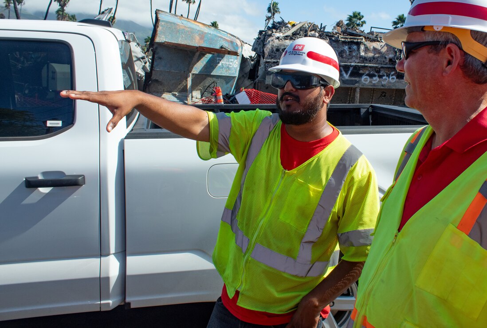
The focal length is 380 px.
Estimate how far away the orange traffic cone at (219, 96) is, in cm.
780.5
